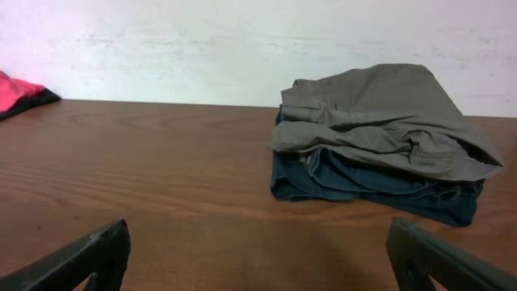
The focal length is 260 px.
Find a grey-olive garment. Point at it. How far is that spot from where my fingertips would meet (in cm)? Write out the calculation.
Where the fingertips would meet: at (255, 240), depth: about 9.5 cm
Grey-olive garment: at (377, 112), depth: about 32.6 cm
Ahead = object depth - fingertip depth = 32.6 - 9.5 = 23.1 cm
Right of the fingertips: about 15.2 cm
Down from the fingertips: about -7.4 cm
Total distance = sqrt(ahead^2 + right^2 + down^2) = sqrt(23.1^2 + 15.2^2 + (-7.4)^2) = 28.6 cm
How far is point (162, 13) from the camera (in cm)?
53.3
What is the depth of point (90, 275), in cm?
8.0
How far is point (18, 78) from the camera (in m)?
0.639
